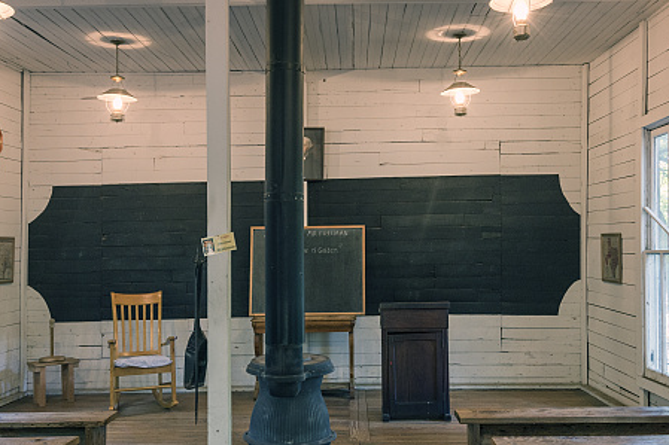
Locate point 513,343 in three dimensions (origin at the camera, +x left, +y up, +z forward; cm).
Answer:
(-197, -132, 870)

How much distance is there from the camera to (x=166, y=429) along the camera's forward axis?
6.94 m

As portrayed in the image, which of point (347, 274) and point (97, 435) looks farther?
point (347, 274)

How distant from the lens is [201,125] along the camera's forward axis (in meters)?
8.88

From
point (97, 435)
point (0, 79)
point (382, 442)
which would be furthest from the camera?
point (0, 79)

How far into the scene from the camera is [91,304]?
8.81 meters

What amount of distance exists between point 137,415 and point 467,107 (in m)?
4.66

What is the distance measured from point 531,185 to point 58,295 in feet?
17.7

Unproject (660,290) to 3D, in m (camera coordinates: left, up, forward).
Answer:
(-2.85, -0.59, 6.88)

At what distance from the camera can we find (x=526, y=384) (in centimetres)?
868

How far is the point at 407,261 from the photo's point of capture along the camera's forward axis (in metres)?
8.76

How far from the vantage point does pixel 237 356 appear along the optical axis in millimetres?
8842

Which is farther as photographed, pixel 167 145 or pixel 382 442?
pixel 167 145

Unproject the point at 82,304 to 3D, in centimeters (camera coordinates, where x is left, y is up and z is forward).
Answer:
(280, -91, 883)

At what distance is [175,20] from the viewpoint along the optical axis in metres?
6.86

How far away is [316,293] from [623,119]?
351 centimetres

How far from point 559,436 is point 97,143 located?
616 cm

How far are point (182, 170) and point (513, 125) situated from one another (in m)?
3.74

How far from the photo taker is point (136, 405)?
8.02m

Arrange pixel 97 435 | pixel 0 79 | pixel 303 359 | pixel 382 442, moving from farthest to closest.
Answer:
pixel 0 79, pixel 382 442, pixel 97 435, pixel 303 359

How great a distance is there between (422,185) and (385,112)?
3.03 feet

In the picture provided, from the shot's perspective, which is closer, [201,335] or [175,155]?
[201,335]

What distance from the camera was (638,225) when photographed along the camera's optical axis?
7152 mm
